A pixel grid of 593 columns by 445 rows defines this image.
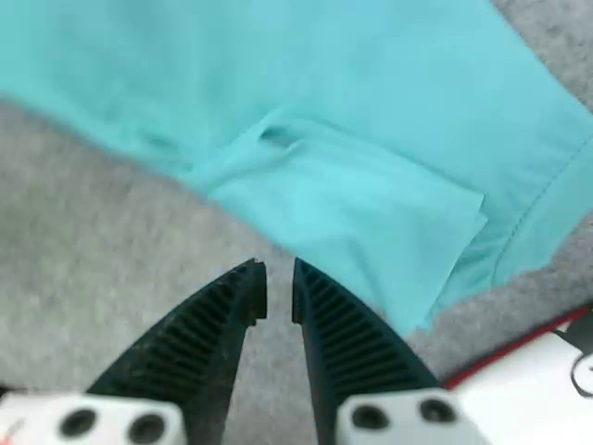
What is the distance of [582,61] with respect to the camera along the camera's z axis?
0.17 m

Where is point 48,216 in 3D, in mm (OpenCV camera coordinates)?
(-121, 0, 210)

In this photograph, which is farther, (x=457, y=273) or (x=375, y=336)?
(x=457, y=273)

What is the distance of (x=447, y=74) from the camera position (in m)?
0.18

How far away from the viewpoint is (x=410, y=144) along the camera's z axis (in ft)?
0.62

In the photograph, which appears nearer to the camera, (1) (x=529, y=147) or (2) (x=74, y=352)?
(1) (x=529, y=147)

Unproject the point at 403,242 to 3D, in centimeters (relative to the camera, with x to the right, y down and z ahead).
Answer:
(5.6, 1.3, 21.2)

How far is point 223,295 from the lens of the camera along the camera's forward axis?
114 millimetres

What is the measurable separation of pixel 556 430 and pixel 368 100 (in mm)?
191

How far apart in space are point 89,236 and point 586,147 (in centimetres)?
24.0

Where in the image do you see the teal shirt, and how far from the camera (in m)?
(351,111), 0.184 m

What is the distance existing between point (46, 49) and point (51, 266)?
0.11 meters

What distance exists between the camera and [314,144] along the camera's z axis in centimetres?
19.0

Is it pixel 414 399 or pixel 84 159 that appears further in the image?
pixel 84 159

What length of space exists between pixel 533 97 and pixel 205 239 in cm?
16.3

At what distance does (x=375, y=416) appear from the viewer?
7.7 cm

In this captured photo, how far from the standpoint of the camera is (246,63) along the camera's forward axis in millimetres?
176

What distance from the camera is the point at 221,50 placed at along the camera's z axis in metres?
0.17
